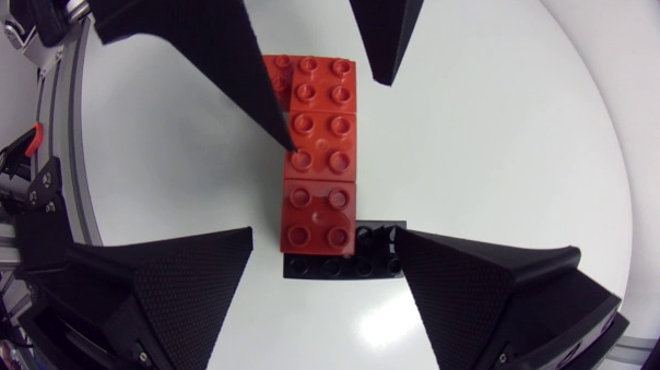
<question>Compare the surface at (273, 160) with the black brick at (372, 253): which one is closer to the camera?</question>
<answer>black brick at (372, 253)</answer>
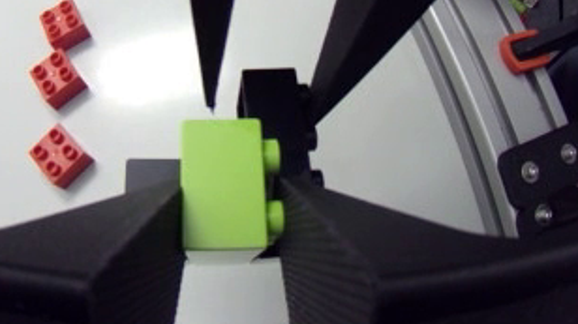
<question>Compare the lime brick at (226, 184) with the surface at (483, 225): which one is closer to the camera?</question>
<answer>lime brick at (226, 184)</answer>
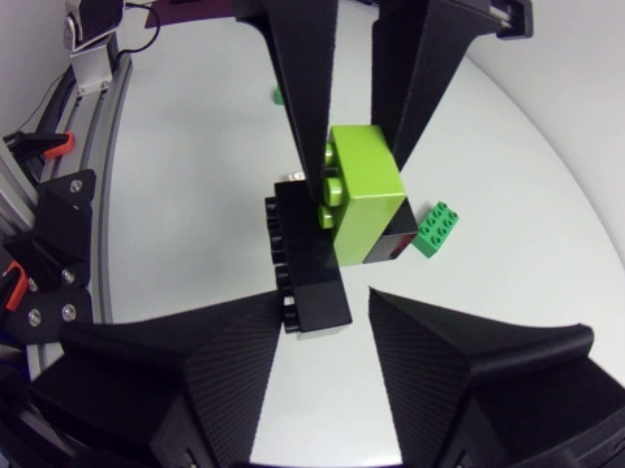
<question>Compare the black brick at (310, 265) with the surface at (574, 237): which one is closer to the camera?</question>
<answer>black brick at (310, 265)</answer>
